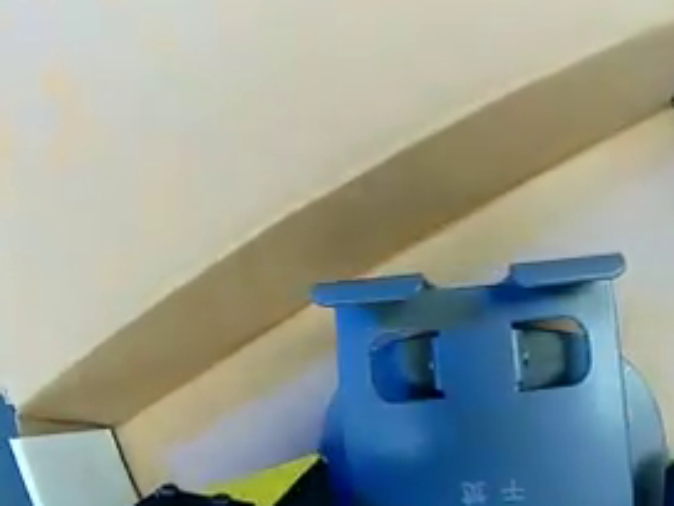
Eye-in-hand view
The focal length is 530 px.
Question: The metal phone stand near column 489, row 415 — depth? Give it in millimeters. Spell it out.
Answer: ninety-one millimetres

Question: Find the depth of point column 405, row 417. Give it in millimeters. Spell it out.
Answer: ninety-seven millimetres

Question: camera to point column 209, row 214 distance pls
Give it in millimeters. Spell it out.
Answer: ninety-four millimetres

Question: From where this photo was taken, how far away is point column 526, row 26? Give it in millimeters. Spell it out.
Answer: eighty-three millimetres

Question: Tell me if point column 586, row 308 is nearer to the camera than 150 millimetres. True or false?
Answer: true

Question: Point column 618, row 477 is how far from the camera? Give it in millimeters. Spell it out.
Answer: eighty millimetres

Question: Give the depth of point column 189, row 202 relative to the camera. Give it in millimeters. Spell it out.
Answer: ninety-three millimetres

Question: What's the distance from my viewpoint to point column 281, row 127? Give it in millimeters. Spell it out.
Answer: eighty-nine millimetres

